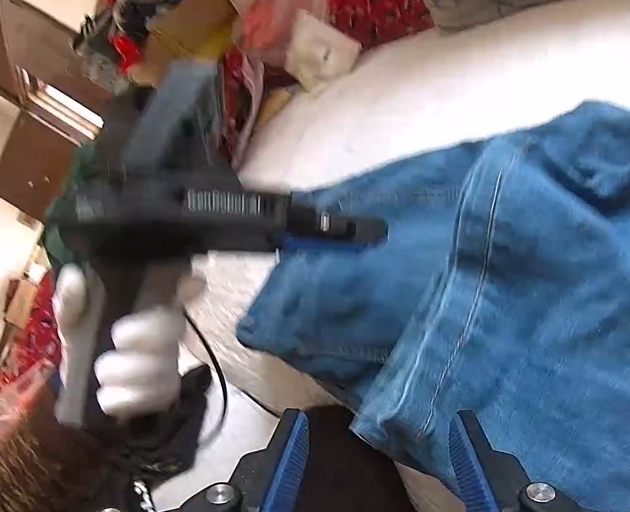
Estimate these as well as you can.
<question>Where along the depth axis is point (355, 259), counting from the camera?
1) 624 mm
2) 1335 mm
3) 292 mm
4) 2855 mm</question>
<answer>3</answer>
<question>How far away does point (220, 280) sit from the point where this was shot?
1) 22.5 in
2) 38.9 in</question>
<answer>1</answer>
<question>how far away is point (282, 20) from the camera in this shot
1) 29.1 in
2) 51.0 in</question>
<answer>1</answer>
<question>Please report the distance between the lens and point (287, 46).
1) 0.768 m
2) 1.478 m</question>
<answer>1</answer>
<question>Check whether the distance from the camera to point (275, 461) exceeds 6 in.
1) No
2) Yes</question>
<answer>1</answer>
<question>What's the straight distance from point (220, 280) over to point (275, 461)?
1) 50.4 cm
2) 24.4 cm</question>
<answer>1</answer>
